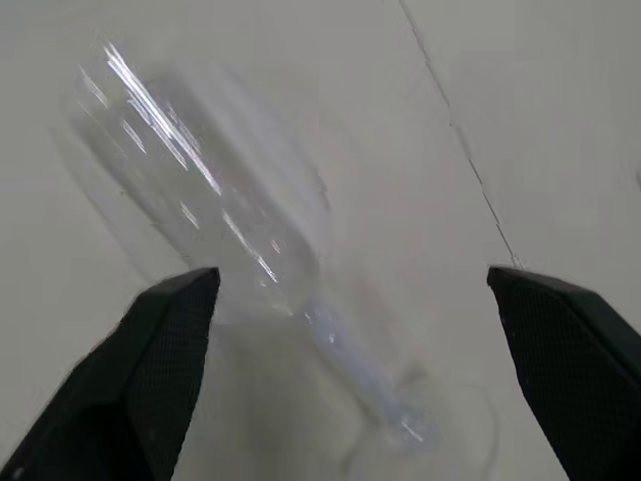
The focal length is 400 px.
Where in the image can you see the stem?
(344, 353)

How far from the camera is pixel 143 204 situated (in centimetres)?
16.2

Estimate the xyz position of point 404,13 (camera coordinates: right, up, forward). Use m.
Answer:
(0.052, 0.141, 0.247)

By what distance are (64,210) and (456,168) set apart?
0.695ft

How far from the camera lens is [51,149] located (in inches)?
5.90

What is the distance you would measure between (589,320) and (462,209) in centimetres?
18.8

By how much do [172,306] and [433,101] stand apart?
0.226 metres

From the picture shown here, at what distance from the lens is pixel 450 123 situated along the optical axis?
255 mm

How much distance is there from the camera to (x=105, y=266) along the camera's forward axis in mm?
151

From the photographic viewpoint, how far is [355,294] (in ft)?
0.653

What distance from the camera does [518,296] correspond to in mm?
89

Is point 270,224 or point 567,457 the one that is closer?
point 567,457

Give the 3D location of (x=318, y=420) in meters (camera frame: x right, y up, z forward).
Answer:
(-0.001, -0.080, 0.176)

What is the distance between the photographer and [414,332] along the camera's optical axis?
0.688ft

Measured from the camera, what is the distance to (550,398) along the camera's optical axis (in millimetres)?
76

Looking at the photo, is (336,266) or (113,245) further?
(336,266)

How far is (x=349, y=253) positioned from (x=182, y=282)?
0.127 metres

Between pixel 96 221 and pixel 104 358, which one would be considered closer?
pixel 104 358
